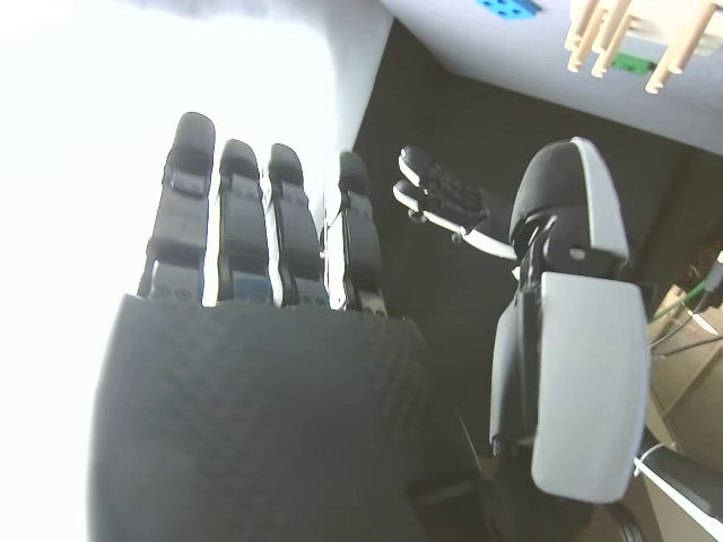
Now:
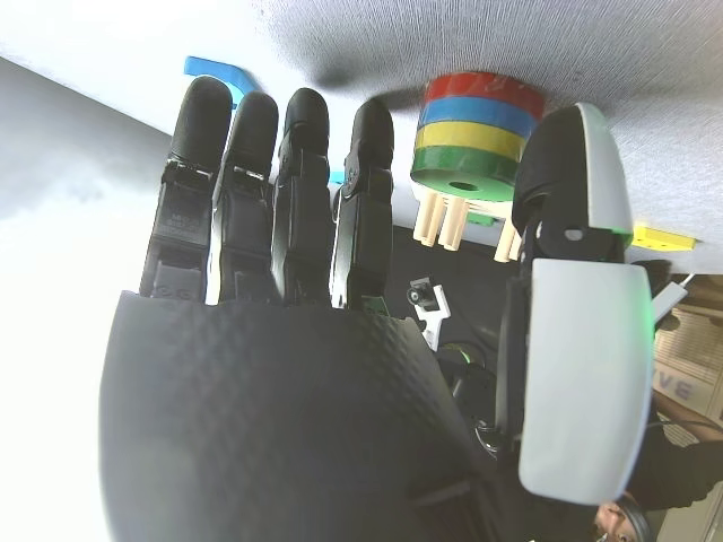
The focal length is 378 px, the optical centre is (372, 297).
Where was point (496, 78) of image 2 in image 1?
out of view
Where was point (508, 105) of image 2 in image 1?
out of view
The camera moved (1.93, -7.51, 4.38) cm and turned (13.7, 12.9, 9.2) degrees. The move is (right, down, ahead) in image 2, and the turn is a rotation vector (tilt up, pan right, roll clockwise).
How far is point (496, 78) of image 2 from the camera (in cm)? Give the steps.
Same point in image 1: out of view, so can't triangulate
Depth ≈ 12.3 cm
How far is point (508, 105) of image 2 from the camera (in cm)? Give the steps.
Same point in image 1: out of view, so can't triangulate
Depth ≈ 12.3 cm
